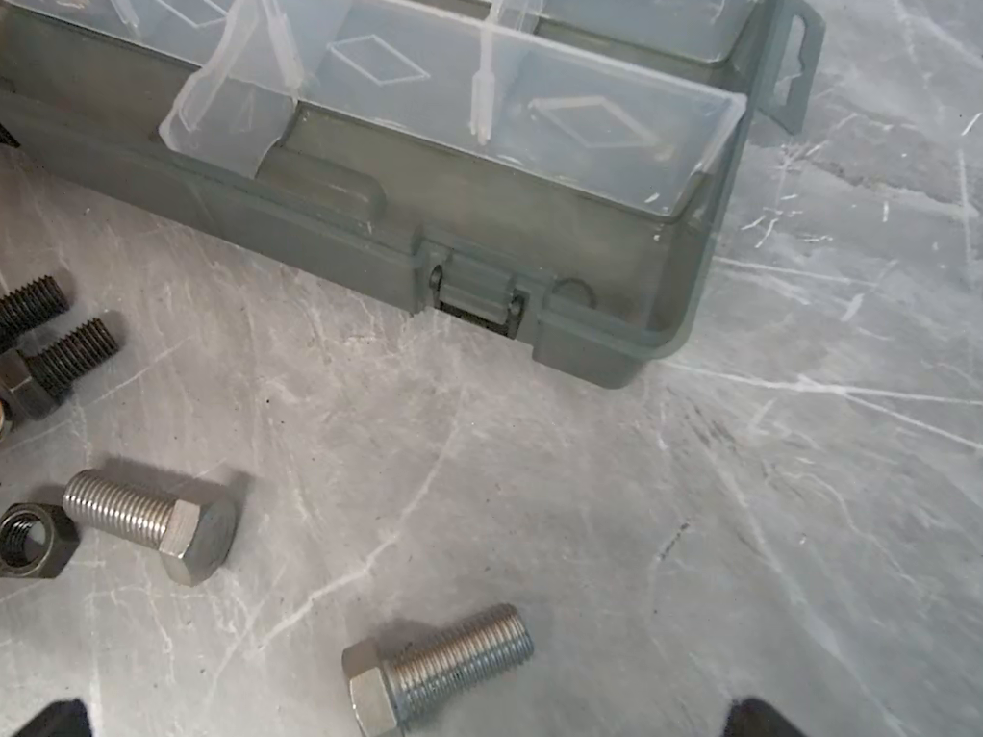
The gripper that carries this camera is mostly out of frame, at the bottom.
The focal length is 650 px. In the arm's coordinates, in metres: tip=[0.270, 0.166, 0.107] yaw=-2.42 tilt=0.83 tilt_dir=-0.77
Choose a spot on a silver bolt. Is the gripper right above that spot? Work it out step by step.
Silver bolt: pixel (437, 673)
Spot straight below the gripper: (426, 684)
Gap right in the picture ≈ 0.003 m
Gap up in the picture ≈ 0.003 m
Picture right, in the arm's axes = (cos(yaw), sin(yaw)) = (cos(-2.42), sin(-2.42)) = (-0.751, -0.661)
Picture up, in the arm's axes = (-sin(yaw), cos(yaw)) = (0.661, -0.751)
Move = gap right * picture right + gap up * picture up = 0.003 * (-0.751, -0.661) + 0.003 * (0.661, -0.751) = (0.000, -0.004) m
New position = tip + move = (0.270, 0.166) + (0.000, -0.004) = (0.270, 0.162) m
Distance to move = sqrt(0.000^2 + (-0.004)^2) = 0.004 m
Lined up (within 0.02 m)? 0.004 < 0.02, so yes
